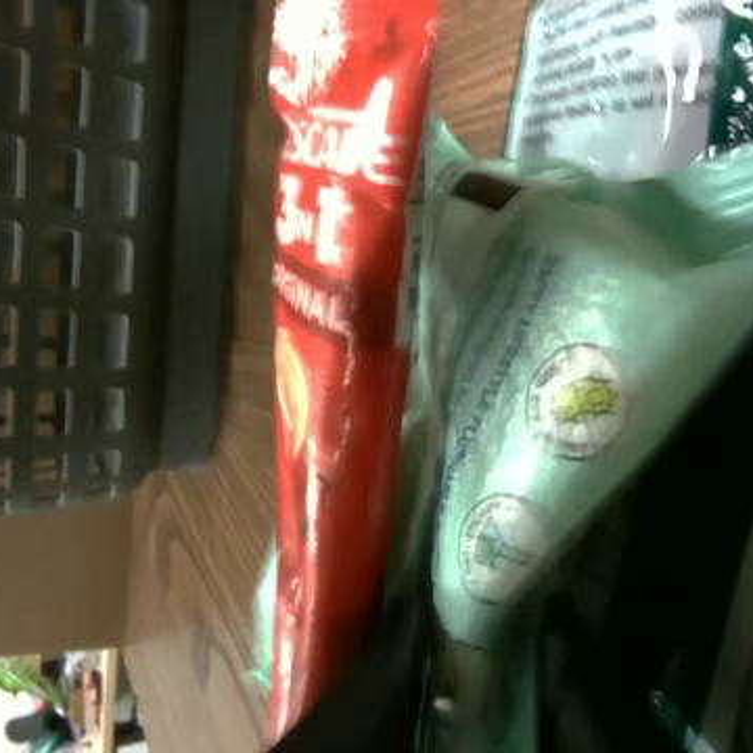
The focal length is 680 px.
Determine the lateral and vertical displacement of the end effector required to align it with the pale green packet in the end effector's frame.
1.3 cm right, 4.9 cm up.
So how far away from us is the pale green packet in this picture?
Around 7.2 cm.
